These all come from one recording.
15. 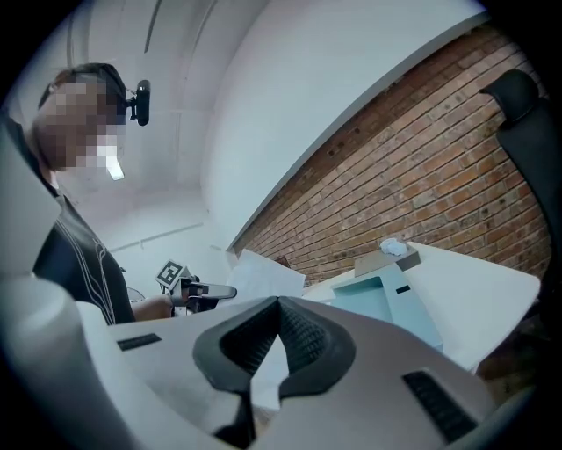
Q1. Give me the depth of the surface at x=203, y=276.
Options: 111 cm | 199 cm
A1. 199 cm

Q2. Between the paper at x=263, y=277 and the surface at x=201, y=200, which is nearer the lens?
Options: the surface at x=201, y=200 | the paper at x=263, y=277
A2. the paper at x=263, y=277

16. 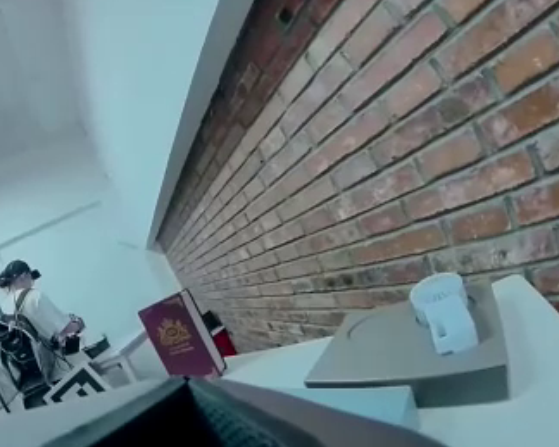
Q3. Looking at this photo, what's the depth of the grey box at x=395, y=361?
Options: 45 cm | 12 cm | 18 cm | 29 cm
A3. 29 cm

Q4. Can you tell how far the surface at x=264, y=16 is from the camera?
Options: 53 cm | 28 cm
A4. 53 cm

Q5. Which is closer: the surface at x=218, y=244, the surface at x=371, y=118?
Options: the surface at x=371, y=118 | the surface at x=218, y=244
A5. the surface at x=371, y=118

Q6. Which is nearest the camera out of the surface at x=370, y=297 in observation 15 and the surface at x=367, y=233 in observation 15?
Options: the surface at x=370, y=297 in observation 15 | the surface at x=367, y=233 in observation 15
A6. the surface at x=370, y=297 in observation 15

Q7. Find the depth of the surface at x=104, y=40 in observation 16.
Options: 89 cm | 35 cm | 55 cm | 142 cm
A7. 89 cm

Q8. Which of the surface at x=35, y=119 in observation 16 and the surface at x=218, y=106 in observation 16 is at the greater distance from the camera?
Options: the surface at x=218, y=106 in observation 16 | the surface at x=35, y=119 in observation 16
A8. the surface at x=35, y=119 in observation 16

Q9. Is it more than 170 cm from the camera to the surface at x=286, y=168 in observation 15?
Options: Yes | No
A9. No

